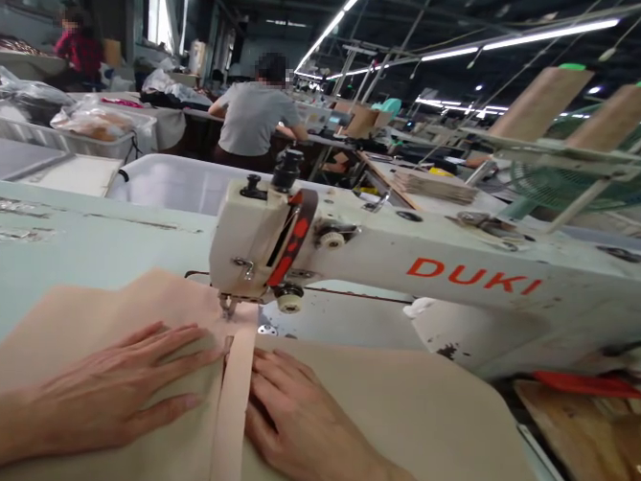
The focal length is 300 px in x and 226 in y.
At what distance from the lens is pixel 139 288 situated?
1.060ft

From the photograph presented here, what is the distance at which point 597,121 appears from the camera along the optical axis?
49.5 centimetres

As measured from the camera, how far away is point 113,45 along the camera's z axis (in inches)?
129.45

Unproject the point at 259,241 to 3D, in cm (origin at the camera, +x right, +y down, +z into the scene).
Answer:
(-4.6, 0.1, 21.6)

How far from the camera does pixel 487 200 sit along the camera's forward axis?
1.88m

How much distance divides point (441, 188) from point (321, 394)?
1.33 metres

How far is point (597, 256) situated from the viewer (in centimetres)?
30.5

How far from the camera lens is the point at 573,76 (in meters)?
0.41

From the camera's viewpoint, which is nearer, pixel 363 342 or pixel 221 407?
pixel 221 407

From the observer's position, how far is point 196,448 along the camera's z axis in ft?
0.66

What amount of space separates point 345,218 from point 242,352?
20.4 centimetres

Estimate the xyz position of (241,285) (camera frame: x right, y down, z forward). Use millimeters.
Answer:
(-72, 54, 257)

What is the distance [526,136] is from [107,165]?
88.0 cm

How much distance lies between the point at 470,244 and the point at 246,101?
1.67 metres

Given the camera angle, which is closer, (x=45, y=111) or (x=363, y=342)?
(x=363, y=342)

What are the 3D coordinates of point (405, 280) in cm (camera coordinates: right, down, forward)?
(6.4, 4.2, 25.8)

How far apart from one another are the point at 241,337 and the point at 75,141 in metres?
1.44

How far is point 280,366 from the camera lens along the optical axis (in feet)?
0.90

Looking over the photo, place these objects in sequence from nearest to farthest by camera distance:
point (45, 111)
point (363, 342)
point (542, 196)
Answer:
1. point (363, 342)
2. point (542, 196)
3. point (45, 111)

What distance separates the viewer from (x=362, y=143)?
2151 millimetres

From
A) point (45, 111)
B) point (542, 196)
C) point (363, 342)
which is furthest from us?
point (45, 111)

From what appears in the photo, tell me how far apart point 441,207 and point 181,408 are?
48.32 inches
